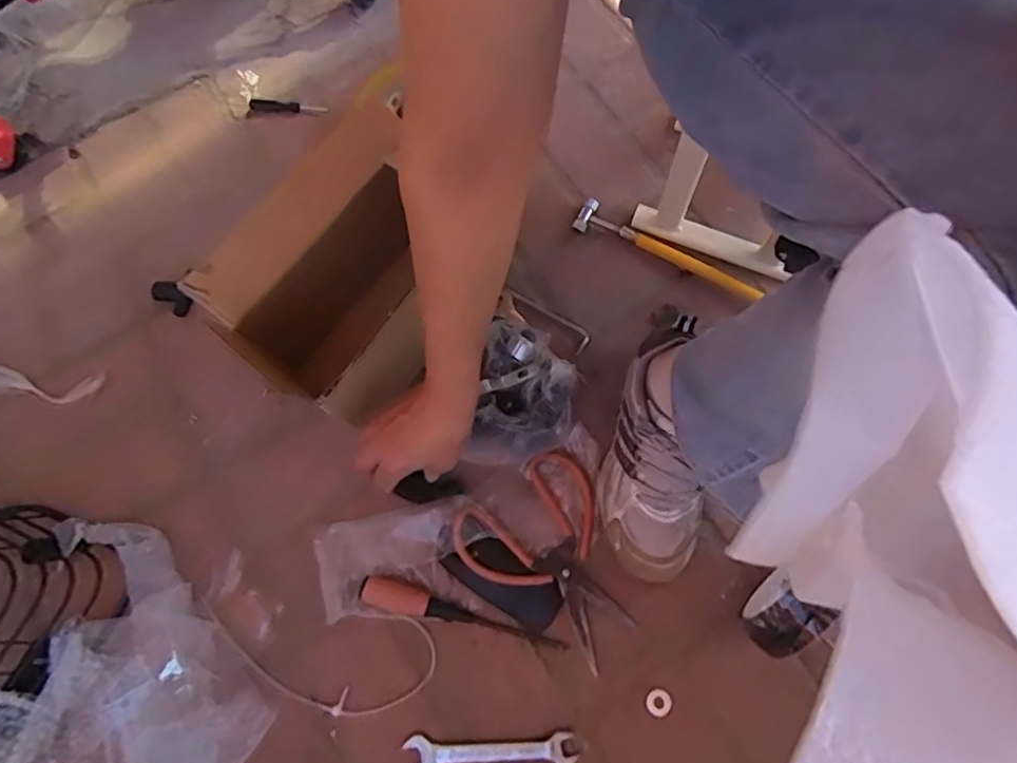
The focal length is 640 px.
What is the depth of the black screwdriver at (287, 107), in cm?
84.0
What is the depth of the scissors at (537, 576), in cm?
62.2
